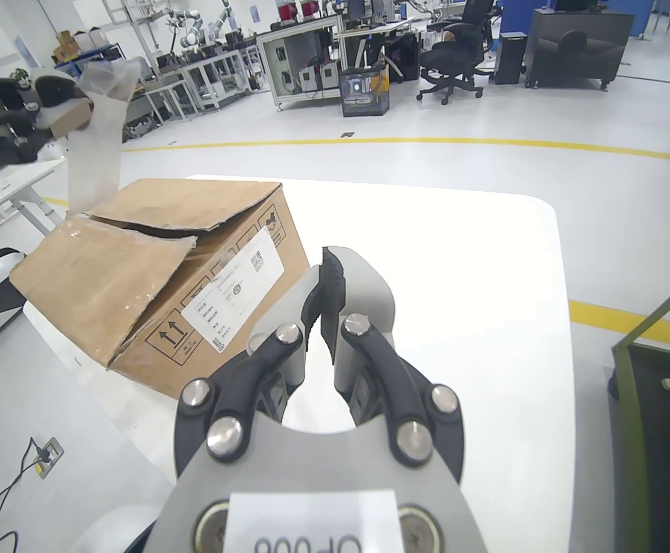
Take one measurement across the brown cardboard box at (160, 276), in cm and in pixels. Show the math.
Real span ≈ 23.3 cm
Edge pixels: (85, 352), (255, 181)
Span in pixels = √((255 - 85)² + (352 - 181)²) = 241 px
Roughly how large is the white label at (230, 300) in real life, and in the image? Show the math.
Real span ≈ 12.7 cm
Edge pixels: (199, 333), (277, 252)
Span in pixels = √((277 - 199)² + (333 - 252)²) = 112 px
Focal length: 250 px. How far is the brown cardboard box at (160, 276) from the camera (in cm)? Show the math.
Distance = focal length · real span / span in pixels = 250 · 23.3 / 241 = 24.2 cm
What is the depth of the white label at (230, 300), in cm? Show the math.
Distance = focal length · real span / span in pixels = 250 · 12.7 / 112 = 28.3 cm
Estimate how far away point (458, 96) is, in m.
2.553
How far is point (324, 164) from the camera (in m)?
2.035
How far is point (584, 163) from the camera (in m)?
1.450
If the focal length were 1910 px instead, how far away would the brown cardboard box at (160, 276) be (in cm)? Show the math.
Distance = focal length · real span / span in pixels = 1910 · 23.3 / 241 = 184.7 cm
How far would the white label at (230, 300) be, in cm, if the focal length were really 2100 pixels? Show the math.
Distance = focal length · real span / span in pixels = 2100 · 12.7 / 112 = 238.1 cm
